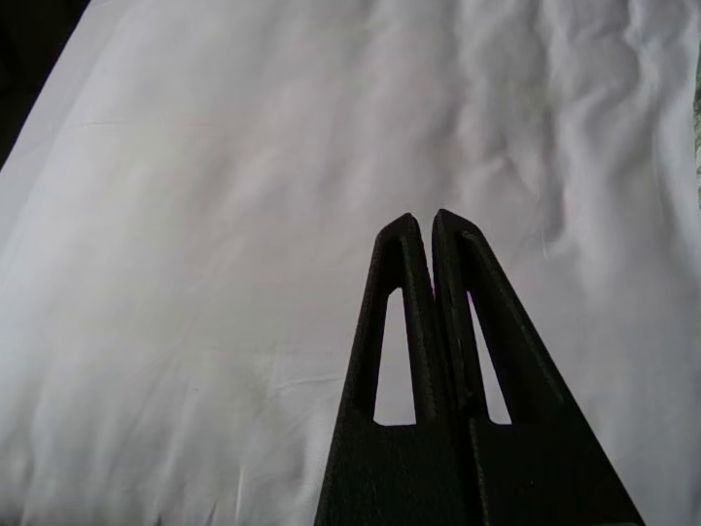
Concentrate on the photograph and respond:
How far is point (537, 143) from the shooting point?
0.379 meters

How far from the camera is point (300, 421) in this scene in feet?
0.969

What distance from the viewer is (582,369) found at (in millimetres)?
298

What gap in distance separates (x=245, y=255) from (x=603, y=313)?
0.616ft

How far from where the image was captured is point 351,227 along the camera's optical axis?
34.8 centimetres

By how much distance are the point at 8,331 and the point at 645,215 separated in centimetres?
34.2

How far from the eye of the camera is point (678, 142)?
1.234ft

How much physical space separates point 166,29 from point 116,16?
0.043 meters

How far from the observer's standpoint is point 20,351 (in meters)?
0.317

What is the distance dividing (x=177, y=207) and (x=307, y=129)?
0.092 m

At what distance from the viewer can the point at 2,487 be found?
294 mm

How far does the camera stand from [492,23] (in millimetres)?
443

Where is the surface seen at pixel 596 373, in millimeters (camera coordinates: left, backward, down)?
(-117, -297, 53)

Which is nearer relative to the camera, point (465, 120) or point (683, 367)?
point (683, 367)

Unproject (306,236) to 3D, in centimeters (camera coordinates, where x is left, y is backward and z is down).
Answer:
(2.3, -34.7, -1.4)

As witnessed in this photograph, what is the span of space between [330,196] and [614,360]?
17.3 cm

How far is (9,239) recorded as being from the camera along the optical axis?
1.156 ft

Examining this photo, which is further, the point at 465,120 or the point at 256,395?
the point at 465,120

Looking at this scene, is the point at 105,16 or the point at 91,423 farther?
the point at 105,16

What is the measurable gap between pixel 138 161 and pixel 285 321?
141 millimetres

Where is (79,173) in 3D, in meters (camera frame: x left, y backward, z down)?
(0.158, -0.375, -0.052)
